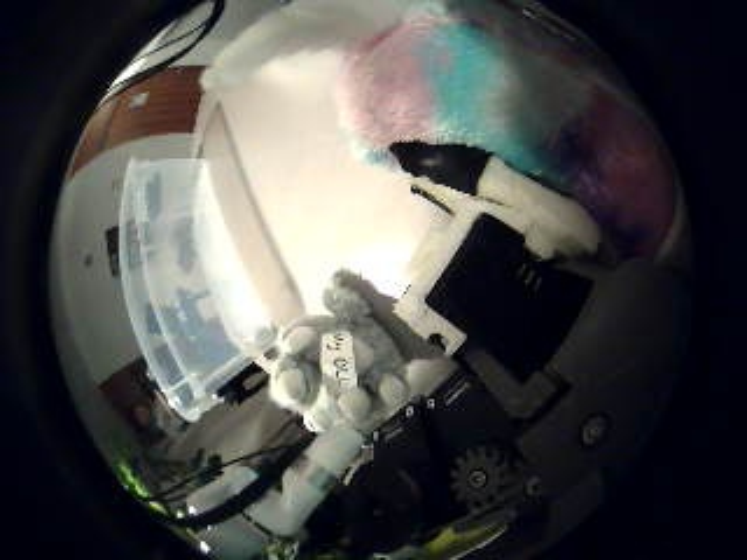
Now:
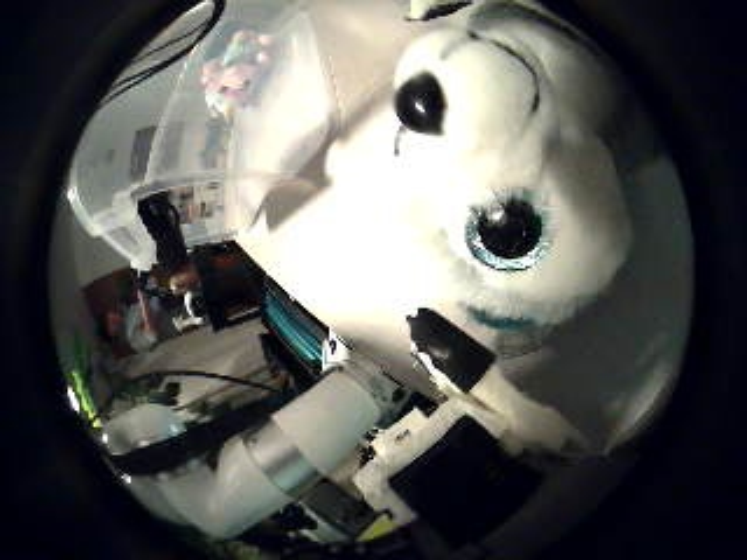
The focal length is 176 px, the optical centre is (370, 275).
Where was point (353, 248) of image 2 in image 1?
hidden
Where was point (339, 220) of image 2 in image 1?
hidden
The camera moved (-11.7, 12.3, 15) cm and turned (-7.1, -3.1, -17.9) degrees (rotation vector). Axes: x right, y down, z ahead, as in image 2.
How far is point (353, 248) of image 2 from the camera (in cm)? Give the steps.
Same point in image 1: hidden, so can't triangulate
Depth ~ 12.6 cm
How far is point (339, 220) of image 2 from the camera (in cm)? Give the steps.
Same point in image 1: hidden, so can't triangulate
Depth ~ 12.7 cm
